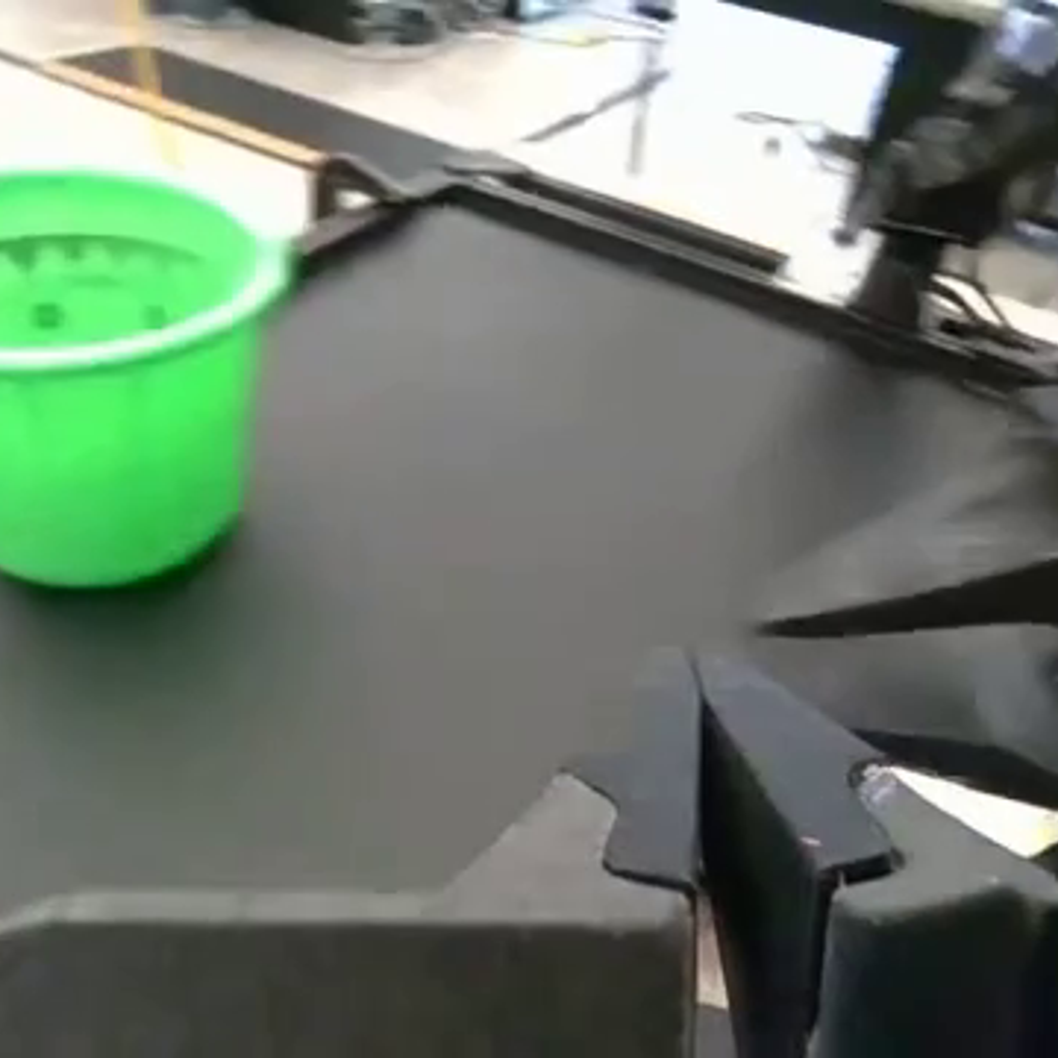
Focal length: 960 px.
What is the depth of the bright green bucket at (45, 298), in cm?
41.7
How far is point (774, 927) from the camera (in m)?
0.071
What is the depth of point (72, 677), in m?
0.372
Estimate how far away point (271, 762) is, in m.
0.359
